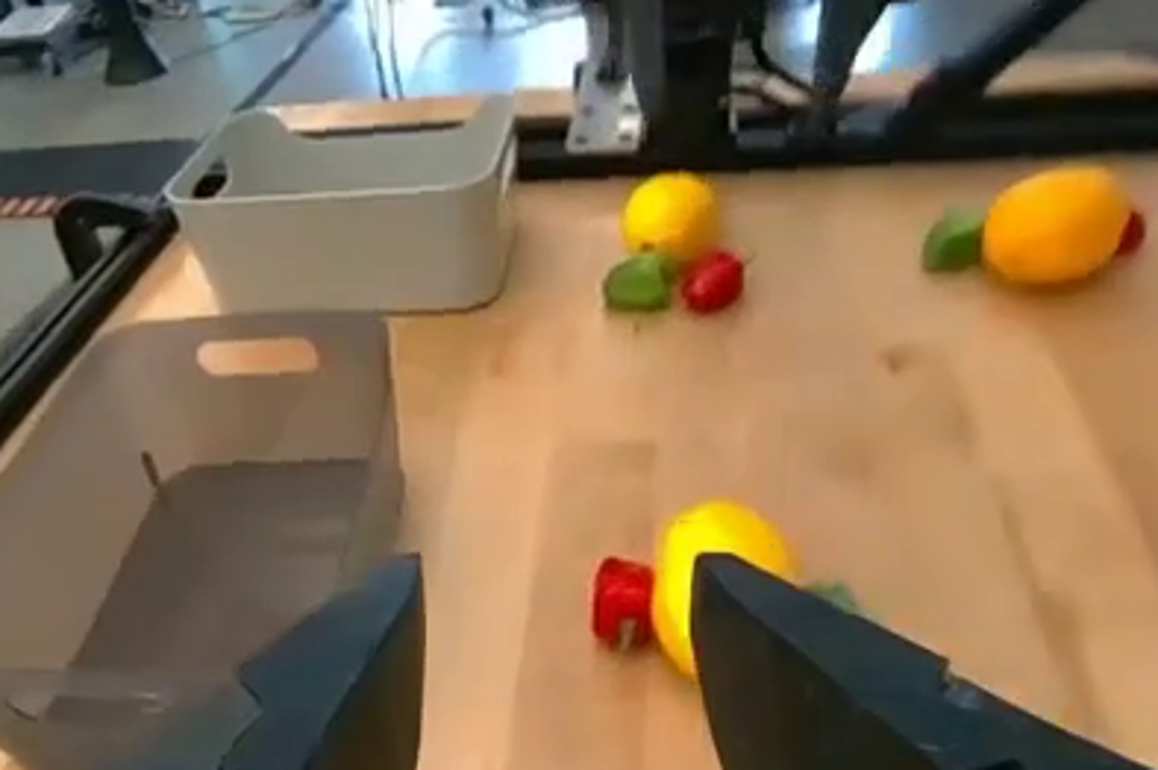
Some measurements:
Suppose both were swapped for identical balls at the same spots. Which ball would appear larger, the yellow lemon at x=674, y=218 or the red pepper at x=621, y=583?
the red pepper

Pushing the dark grey bin at x=189, y=509 rightward: does that bring it nearer the image centre?
yes

